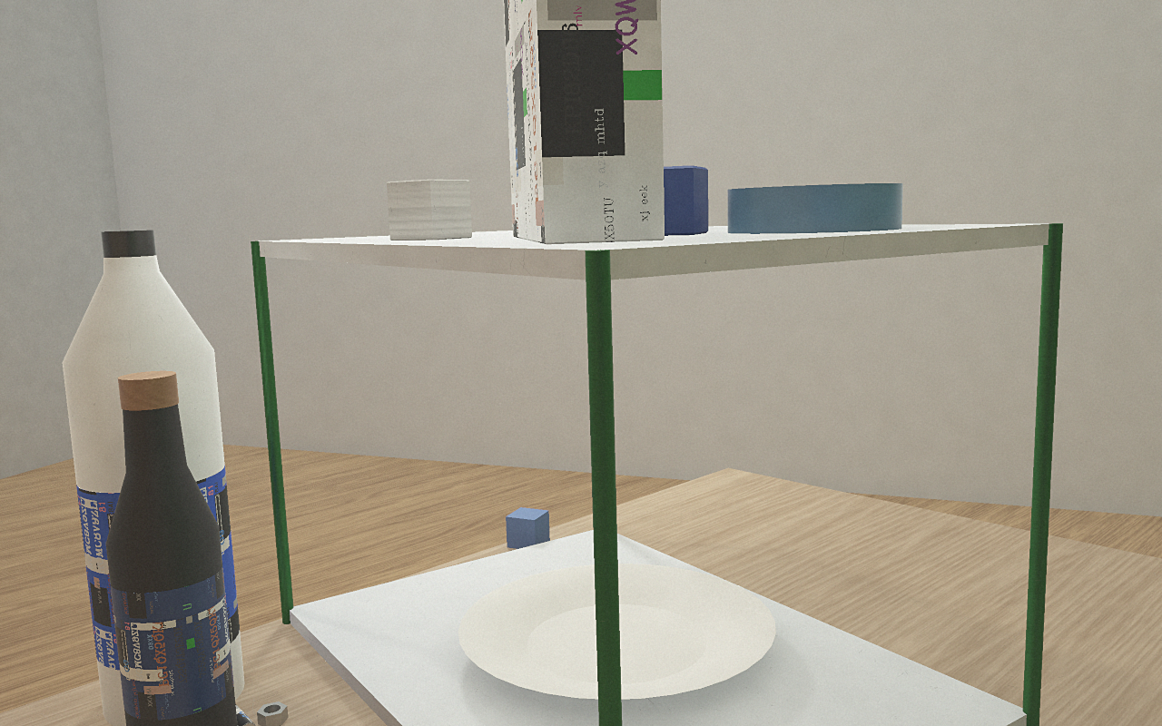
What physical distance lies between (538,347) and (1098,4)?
2.107 metres

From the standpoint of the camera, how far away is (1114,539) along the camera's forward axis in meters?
2.748

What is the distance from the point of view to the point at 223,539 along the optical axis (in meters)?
0.624

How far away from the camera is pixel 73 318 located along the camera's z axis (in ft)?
13.373

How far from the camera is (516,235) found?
0.570 metres

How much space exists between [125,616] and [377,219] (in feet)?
11.104

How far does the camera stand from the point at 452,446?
12.560 feet

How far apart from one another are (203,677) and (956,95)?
295.3cm

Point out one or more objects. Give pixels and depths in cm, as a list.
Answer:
- plate (657, 631): 68.6 cm
- nut (272, 714): 60.0 cm

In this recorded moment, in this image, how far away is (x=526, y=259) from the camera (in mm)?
397

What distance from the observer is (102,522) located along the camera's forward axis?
22.95 inches

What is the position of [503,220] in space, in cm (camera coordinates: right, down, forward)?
(-29.1, -53.3, 359.1)

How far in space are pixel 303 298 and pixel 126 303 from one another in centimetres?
352.3

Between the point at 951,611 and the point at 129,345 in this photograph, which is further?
the point at 951,611

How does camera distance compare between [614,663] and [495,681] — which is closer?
[614,663]

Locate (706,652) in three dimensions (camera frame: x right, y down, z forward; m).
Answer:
(0.085, 0.196, 0.650)

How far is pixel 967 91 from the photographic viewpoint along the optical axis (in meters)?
2.944

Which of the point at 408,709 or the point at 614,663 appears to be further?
the point at 408,709
